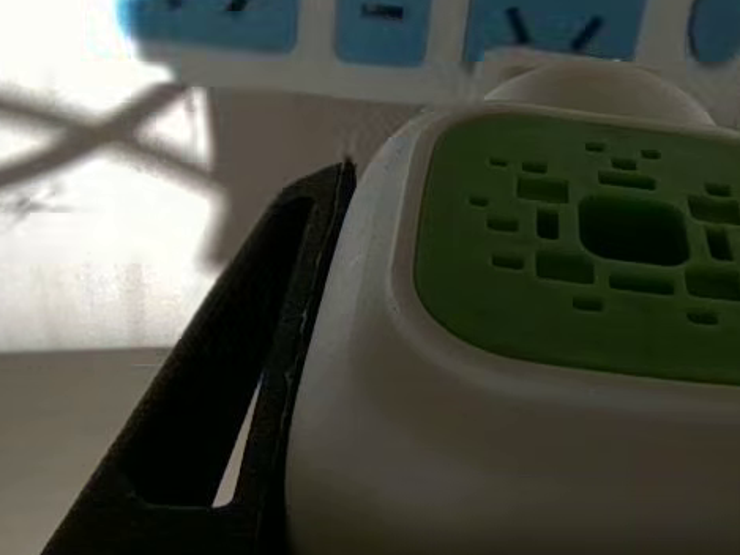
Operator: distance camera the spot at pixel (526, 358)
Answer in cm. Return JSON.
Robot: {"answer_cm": 7.4}
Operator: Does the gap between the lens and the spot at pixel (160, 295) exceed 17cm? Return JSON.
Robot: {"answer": true}
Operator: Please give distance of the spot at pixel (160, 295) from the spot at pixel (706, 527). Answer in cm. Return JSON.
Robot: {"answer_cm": 20.1}
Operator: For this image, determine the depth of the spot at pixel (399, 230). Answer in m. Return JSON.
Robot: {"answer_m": 0.084}
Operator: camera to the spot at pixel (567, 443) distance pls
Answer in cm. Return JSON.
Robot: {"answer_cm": 7.0}
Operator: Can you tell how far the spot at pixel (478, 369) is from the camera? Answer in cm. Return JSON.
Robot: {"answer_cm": 7.3}
